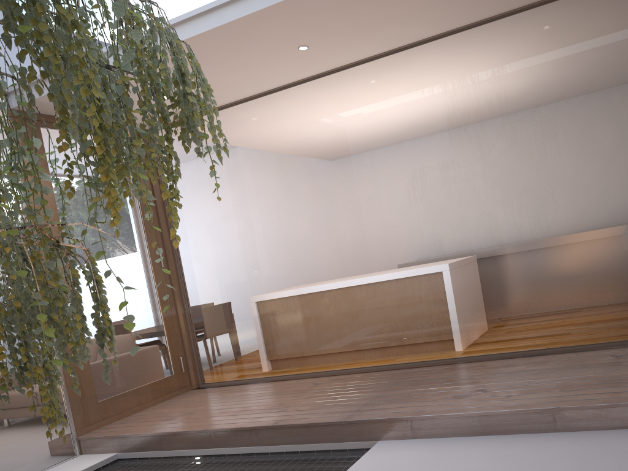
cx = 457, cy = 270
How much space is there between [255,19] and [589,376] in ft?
9.69

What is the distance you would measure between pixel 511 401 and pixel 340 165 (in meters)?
2.43

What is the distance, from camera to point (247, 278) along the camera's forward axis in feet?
15.1

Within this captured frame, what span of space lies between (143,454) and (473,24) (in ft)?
12.6

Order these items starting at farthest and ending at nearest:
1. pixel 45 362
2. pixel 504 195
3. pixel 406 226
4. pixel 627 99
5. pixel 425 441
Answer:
pixel 406 226 → pixel 504 195 → pixel 627 99 → pixel 425 441 → pixel 45 362

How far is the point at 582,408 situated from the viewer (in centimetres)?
262

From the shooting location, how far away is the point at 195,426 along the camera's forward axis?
3.56 meters

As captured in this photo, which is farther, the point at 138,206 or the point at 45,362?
the point at 138,206

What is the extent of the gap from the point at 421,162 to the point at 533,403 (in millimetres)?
2078

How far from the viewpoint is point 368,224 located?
416 centimetres

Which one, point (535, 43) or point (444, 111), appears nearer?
point (535, 43)

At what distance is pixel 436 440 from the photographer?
2.88 m

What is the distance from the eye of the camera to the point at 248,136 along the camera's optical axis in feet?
14.6

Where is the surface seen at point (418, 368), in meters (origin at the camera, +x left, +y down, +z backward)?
(0.31, 0.77, -4.07)

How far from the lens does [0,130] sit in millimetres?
1607

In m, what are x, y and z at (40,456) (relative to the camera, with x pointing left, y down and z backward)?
(2.92, 1.31, -3.63)

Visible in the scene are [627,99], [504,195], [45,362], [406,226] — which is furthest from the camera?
[406,226]

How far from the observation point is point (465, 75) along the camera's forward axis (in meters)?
3.78

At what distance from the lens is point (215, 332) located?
15.7 ft

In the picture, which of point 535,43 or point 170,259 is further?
point 170,259

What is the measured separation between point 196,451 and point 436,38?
11.0 ft

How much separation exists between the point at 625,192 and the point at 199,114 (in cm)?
275

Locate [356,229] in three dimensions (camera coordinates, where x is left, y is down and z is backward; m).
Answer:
(0.84, -0.34, -4.20)
